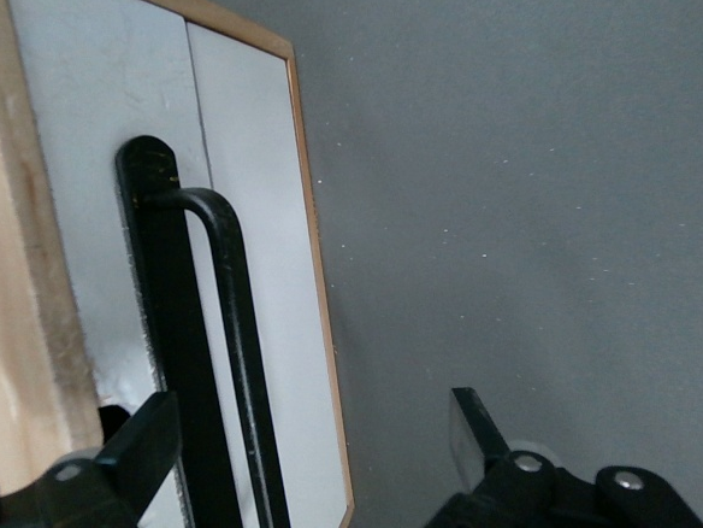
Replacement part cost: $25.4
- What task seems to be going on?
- A gripper seems to be reaching for a handle, perhaps to open a door or panel.
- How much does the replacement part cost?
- The replacement part costs $25.4.
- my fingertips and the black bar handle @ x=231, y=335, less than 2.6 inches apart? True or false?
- true
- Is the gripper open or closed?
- The gripper is open, with its two fingers apart.
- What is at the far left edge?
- A piece of light-coloured wood
